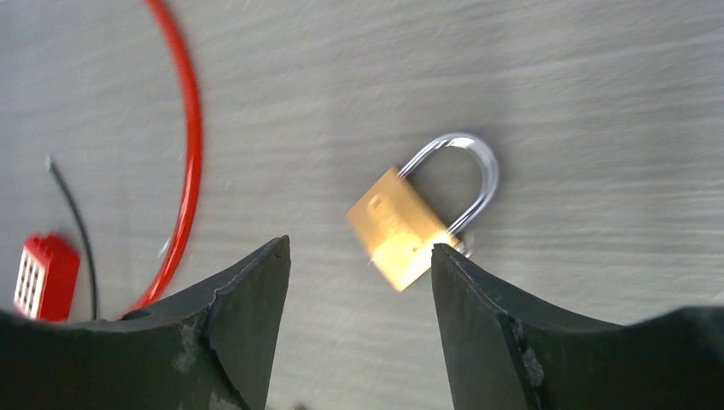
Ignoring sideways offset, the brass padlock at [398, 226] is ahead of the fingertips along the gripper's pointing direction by 6.1 cm.
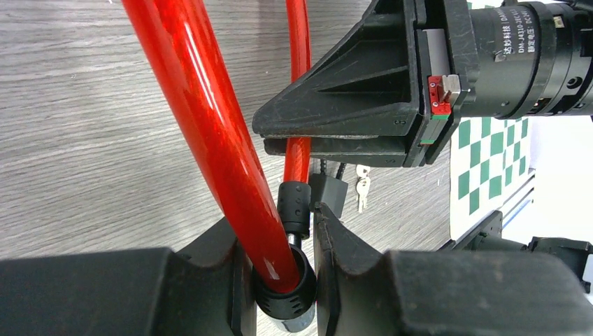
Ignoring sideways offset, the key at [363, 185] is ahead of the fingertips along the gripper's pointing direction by 9.3 cm.
